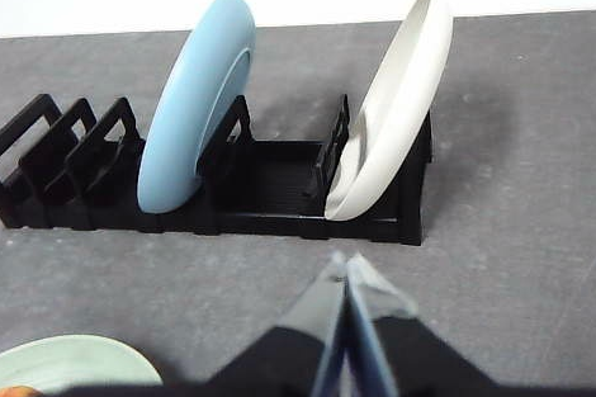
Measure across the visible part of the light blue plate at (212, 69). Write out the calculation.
Real size ≈ 18.4 cm
Opposite edges: (148, 213), (243, 1)
Apparent size = sqrt((243 - 148)^2 + (213 - 1)^2) = 232 px
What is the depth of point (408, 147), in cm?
37.7
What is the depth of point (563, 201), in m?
0.48
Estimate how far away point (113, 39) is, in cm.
87.1
